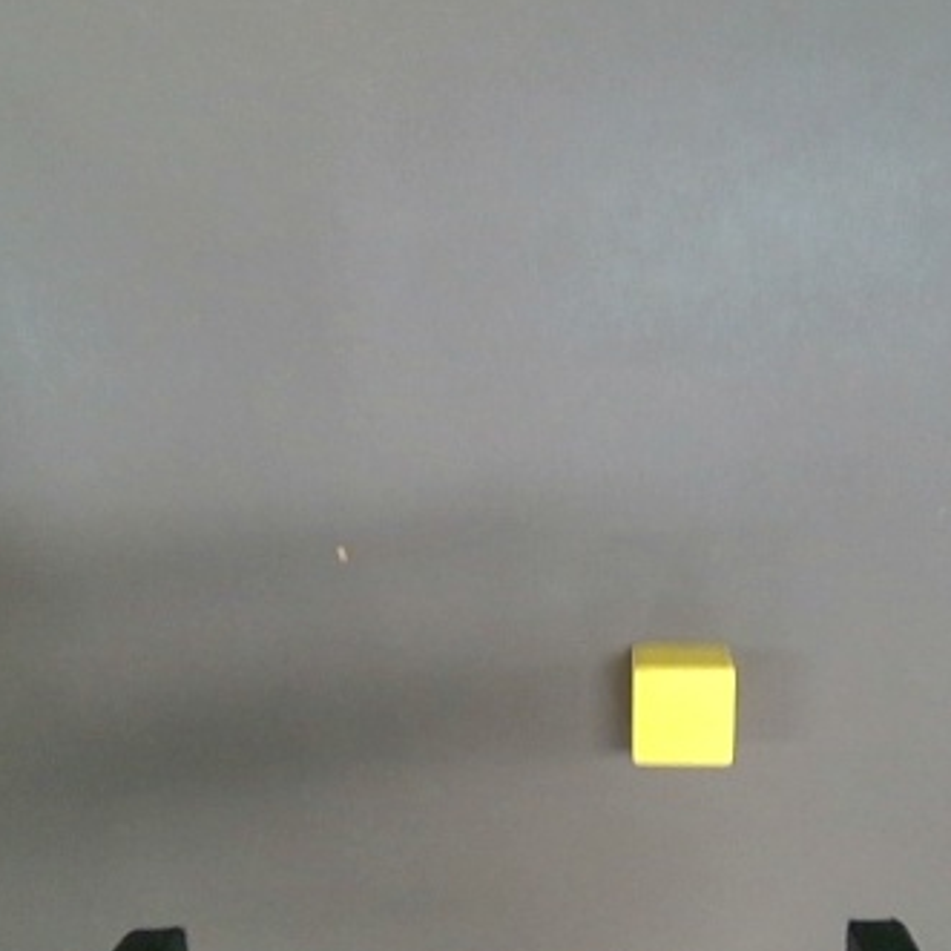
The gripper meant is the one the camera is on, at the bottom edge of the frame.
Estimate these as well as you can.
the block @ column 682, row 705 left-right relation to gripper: Right.
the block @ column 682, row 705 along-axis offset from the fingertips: 368 millimetres.
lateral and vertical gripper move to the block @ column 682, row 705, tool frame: 57 millimetres to the right; 64 millimetres down.
